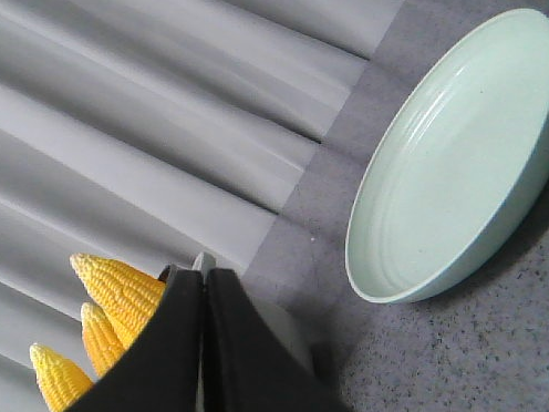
Input: Along the line the hand is pointing, how far ahead of the fingertips does the pale green plate lie? (Unit: mm) Reply in plain English.
Output: Close to 226mm.
Input: Is the pale green plate right of the gripper or left of it? Reply in plain English.
Output: I'm going with right.
